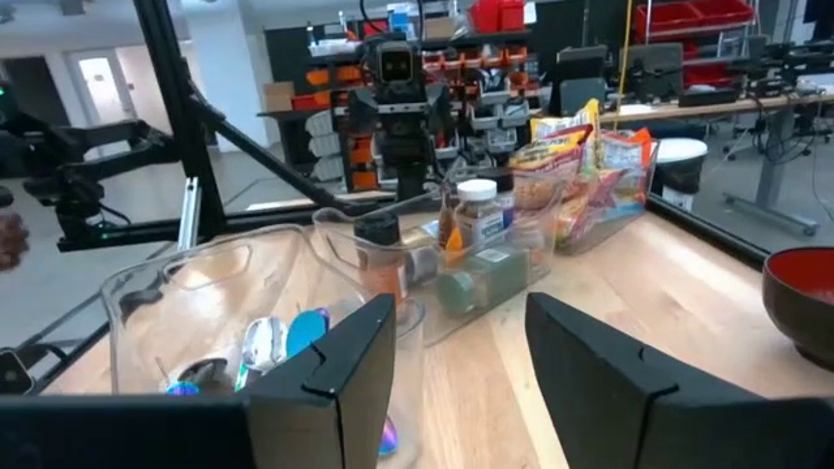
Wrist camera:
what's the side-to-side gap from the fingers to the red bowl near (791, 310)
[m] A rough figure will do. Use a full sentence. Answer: To line the gripper up with the red bowl near (791, 310), it needs to move 0.26 m to the right.
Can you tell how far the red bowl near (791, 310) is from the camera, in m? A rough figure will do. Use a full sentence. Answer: Relative to the camera, the red bowl near (791, 310) sits at a depth of 0.30 m.
